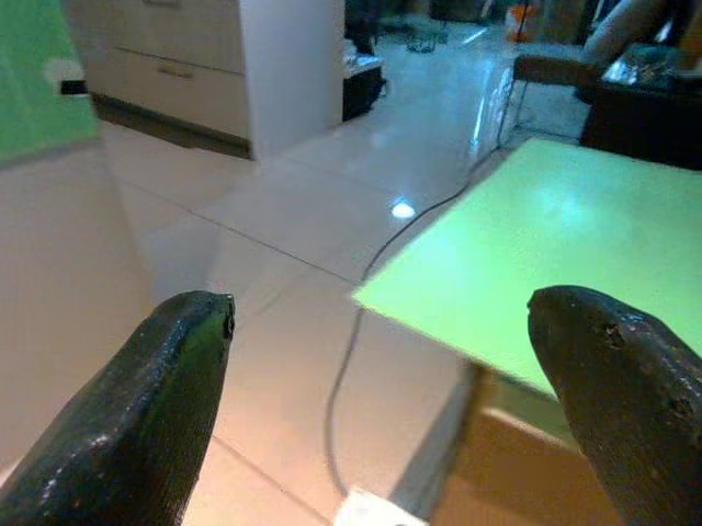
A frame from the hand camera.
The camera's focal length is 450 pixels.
How far does the camera sit from the spot at pixel (561, 235)? Round it.
=> about 43 cm
Could you estimate how far the spot at pixel (271, 423) is from the camera? Round it.
=> about 85 cm
Distance from camera to the spot at pixel (46, 111): does it exceed 100 cm?
=> no
Next: the spot at pixel (589, 292) or the spot at pixel (167, 408), which is closer to the camera?
=> the spot at pixel (167, 408)
the depth at the spot at pixel (567, 396)? Round it.
=> about 9 cm
How far is the spot at pixel (46, 146) from where the picture was taken? Round it.
=> about 56 cm
Q: distance between the spot at pixel (46, 146) and the spot at pixel (271, 423)? Round it.
=> about 59 cm
